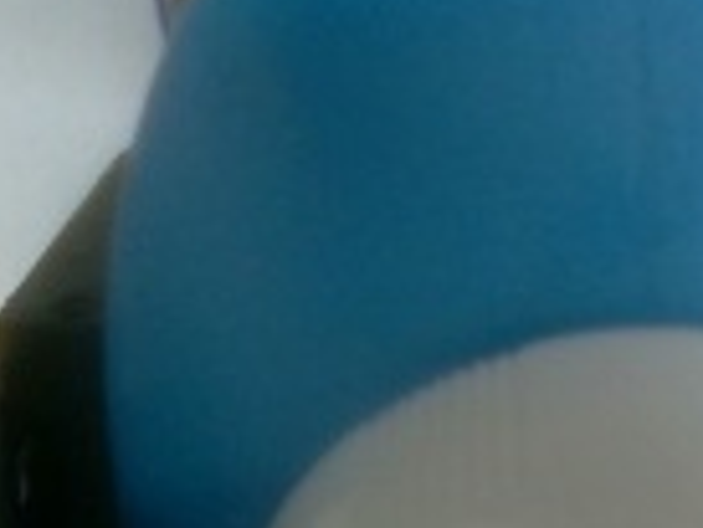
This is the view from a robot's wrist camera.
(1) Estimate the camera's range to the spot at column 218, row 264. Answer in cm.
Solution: It's about 8.3 centimeters away.
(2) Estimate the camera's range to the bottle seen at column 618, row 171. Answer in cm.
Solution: It's about 7.4 centimeters away.
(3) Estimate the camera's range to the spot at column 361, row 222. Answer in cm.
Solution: It's about 7.8 centimeters away.
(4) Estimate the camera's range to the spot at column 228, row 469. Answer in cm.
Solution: It's about 8.2 centimeters away.
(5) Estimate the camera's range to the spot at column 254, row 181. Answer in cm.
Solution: It's about 8.2 centimeters away.
